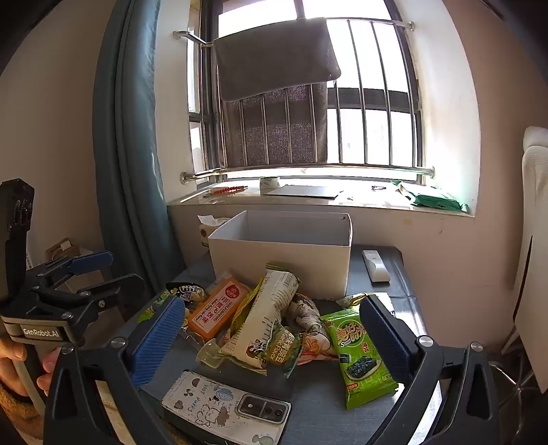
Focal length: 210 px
The depth of pixel (430, 279) is 22.3in.
From the viewpoint of this photo, pixel (226, 317) is 13.3in away.
By my estimate, the green seaweed pack at (363, 356) is 9.1in from the camera.
Weighing pixel (139, 181) against pixel (359, 150) for camera distance, the nearer is pixel (139, 181).
